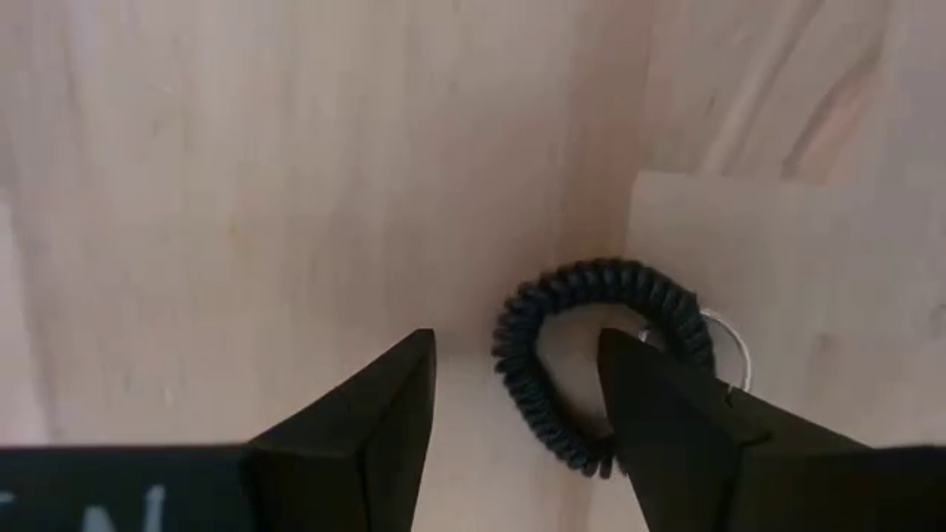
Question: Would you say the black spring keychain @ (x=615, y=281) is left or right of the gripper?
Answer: right

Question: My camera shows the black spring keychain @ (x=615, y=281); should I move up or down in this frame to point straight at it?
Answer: up

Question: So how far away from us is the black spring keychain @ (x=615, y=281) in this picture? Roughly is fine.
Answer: 0.10 m

